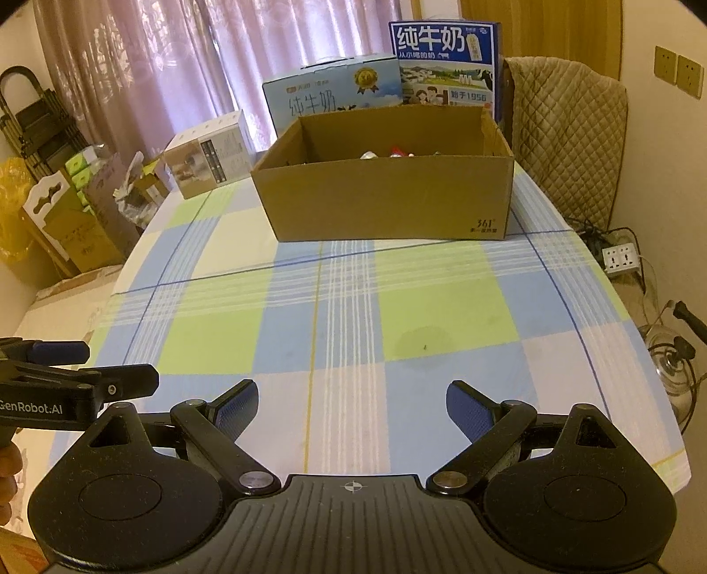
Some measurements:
Q: Which is the more distant of the quilted chair cover at [570, 132] and the surface at [334, 378]?
A: the quilted chair cover at [570, 132]
Q: Which is the more distant of the surface at [604, 387] and the surface at [612, 211]?
A: the surface at [612, 211]
Q: Which is the more distant of the surface at [489, 301] and the surface at [523, 385]?
A: the surface at [489, 301]
Q: Which is the more distant of the surface at [576, 433] and the surface at [346, 460]?
A: the surface at [346, 460]
Q: Measure the straight-line distance from the quilted chair cover at [570, 132] to the surface at [604, 387]. In cm, please.
A: roughly 73 centimetres
